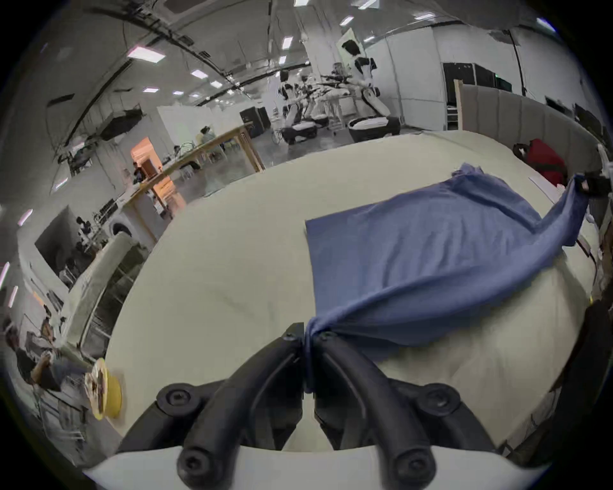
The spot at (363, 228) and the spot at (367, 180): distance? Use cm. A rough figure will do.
24 cm
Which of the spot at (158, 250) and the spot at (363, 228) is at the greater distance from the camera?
The spot at (158, 250)
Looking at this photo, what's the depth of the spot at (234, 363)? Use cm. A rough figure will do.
24 cm
